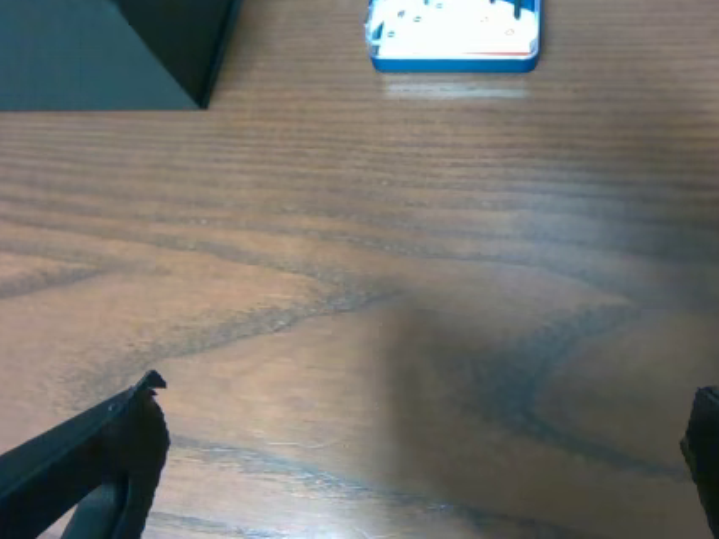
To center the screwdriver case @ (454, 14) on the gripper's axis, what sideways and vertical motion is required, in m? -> right: 0.013, up: 0.059
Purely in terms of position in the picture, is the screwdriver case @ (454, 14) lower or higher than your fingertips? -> higher
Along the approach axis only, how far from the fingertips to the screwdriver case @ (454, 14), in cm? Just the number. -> 18.0
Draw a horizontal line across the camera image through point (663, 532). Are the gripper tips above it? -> yes
